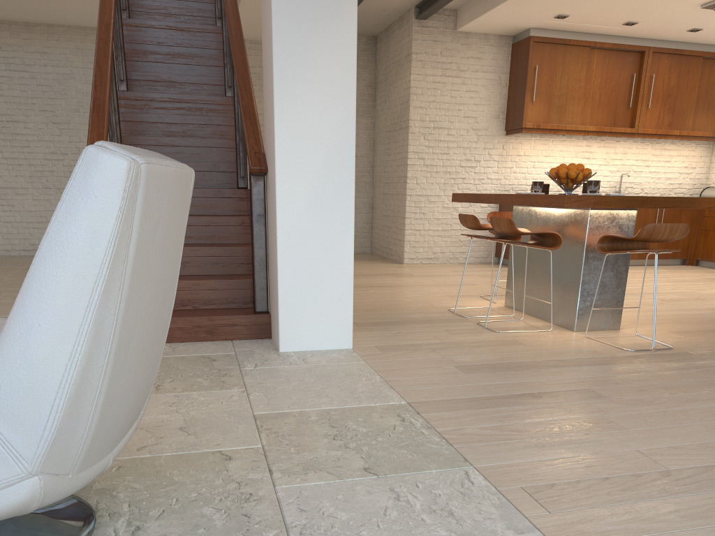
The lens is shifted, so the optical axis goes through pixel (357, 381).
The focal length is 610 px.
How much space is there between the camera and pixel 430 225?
8.06 m

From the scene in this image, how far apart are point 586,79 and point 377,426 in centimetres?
702

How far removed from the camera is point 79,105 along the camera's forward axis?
7.97m

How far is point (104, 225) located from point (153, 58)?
5.21 meters

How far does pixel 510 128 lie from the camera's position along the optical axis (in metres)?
7.80

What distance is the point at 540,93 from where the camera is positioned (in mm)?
7489

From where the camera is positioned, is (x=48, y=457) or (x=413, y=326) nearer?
(x=48, y=457)

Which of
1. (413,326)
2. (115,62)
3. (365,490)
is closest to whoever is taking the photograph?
(365,490)

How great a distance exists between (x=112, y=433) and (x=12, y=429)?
0.29 meters

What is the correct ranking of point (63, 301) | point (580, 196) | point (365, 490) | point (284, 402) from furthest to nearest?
point (580, 196), point (284, 402), point (365, 490), point (63, 301)

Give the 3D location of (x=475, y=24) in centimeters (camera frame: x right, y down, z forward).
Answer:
(138, -418, 712)

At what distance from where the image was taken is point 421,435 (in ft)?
7.86

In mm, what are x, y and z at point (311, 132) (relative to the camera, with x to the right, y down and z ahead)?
(-251, -1343, 3289)

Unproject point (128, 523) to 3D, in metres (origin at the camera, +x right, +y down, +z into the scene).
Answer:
(-0.65, 0.40, 1.73)

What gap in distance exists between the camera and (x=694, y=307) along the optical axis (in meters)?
5.31

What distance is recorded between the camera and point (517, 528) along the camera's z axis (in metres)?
1.74

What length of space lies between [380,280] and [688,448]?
4.63m

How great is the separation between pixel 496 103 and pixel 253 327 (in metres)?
5.65

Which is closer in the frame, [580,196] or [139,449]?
[139,449]

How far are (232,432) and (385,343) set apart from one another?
165 centimetres

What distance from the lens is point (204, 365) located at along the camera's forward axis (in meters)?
3.30

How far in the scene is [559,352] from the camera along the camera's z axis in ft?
12.1

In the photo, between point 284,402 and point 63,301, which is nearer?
point 63,301
